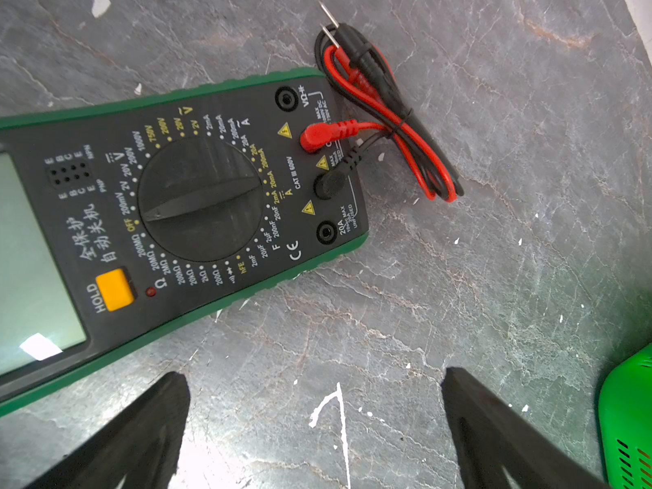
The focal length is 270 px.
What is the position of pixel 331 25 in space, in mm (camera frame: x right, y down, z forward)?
(2, -108, 140)

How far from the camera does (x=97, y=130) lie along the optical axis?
0.294 ft

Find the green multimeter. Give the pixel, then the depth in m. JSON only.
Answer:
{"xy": [179, 203], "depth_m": 0.097}

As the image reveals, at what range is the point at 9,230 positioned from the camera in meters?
0.084

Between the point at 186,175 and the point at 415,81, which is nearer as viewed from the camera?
the point at 186,175

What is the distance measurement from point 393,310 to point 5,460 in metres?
0.182

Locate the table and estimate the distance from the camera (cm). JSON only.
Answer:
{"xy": [474, 254], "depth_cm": 18.6}

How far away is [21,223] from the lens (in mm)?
85

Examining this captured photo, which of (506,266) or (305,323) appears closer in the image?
(305,323)

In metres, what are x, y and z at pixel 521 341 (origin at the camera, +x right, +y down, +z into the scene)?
(0.140, 0.065, 0.205)

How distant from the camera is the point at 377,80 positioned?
0.129m

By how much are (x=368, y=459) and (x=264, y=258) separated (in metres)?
0.132

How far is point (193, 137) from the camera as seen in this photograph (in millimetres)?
100

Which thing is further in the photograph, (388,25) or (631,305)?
(631,305)

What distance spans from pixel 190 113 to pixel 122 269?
0.058 m

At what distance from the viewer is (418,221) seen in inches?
6.67

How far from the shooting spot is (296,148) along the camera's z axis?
0.114 m

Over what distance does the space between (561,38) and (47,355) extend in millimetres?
347

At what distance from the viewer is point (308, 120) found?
11.6 cm
